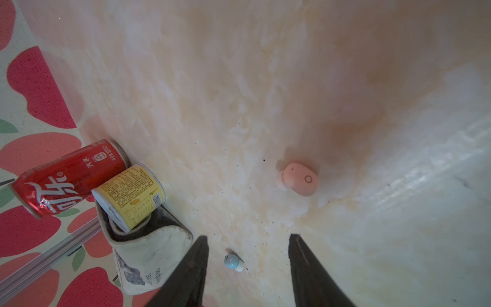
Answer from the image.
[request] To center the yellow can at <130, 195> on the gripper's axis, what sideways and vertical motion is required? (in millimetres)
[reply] left by 160 mm; down by 70 mm
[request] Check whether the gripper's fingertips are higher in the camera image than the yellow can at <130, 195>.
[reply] no
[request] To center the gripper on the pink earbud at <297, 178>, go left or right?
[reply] right
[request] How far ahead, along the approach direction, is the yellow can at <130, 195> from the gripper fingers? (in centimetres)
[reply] 11.8 cm
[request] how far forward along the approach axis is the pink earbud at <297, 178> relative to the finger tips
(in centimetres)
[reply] 2.8 cm
